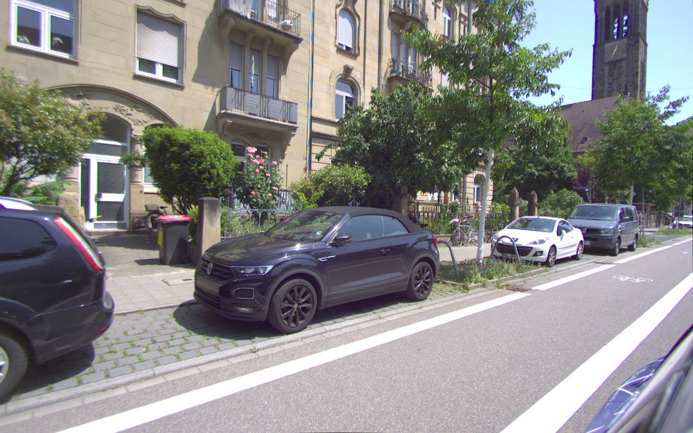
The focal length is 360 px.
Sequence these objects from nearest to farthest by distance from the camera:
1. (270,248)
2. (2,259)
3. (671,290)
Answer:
(2,259) → (270,248) → (671,290)

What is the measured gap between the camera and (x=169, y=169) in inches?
378

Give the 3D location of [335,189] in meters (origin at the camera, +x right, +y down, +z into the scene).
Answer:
(-0.19, -0.66, 10.92)

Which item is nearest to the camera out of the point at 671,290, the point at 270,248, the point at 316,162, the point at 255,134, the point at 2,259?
the point at 2,259

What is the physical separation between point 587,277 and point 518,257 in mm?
1735

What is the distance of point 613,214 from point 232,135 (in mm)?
16027

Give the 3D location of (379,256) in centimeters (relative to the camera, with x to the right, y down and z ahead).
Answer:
(55, 62, 528)

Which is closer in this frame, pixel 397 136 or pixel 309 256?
pixel 309 256

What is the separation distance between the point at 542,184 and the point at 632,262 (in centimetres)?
3279

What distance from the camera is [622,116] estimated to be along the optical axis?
1895cm

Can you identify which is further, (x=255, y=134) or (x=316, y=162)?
(x=316, y=162)

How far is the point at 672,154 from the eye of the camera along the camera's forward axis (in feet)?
58.0

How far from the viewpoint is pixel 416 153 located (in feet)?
36.6

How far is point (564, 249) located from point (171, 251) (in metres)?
10.9

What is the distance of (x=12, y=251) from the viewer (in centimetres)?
265

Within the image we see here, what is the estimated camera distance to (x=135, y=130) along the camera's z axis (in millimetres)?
12279

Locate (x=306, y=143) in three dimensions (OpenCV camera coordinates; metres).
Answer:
(-1.66, -3.10, 16.73)

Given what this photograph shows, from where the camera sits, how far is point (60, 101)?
661 cm

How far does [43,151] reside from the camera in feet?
20.7

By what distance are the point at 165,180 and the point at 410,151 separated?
7.77m

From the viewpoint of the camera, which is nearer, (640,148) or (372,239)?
(372,239)

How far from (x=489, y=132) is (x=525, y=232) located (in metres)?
4.16

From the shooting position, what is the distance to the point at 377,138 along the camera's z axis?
473 inches
